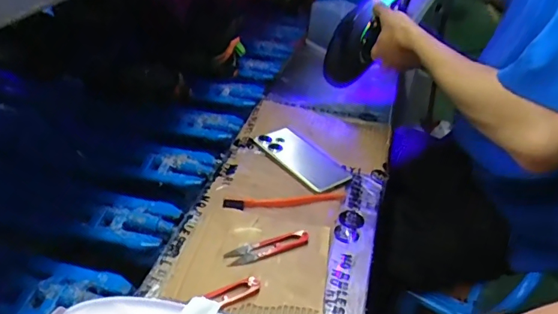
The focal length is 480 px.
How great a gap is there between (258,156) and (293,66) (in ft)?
1.533

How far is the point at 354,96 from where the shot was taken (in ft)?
3.246

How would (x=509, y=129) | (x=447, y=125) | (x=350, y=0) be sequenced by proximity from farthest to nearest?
(x=447, y=125), (x=350, y=0), (x=509, y=129)

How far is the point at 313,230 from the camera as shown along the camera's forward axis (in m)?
0.585

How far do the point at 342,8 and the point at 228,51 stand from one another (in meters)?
0.278

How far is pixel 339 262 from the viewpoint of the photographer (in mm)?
569

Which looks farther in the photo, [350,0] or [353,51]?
[350,0]

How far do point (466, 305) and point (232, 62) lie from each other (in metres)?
0.655

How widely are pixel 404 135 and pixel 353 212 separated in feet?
1.591

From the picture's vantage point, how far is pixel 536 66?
0.482 m

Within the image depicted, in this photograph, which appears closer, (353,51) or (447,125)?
(353,51)

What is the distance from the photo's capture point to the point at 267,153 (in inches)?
29.09

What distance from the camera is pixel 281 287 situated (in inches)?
20.24

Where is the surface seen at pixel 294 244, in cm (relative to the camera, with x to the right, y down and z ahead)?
(1.9, 10.3, 56.3)

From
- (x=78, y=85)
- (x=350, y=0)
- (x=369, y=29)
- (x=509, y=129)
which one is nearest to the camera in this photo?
(x=509, y=129)

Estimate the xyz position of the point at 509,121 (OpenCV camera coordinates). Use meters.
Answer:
(0.240, -0.037, 0.500)

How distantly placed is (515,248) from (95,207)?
654mm

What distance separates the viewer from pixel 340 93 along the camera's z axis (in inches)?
38.24

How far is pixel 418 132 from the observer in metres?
1.064

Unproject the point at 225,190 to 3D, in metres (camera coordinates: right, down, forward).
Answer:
(-0.074, 0.046, 0.660)

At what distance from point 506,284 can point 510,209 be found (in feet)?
0.535

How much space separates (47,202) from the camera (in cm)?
70.4

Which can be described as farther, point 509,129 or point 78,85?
point 78,85
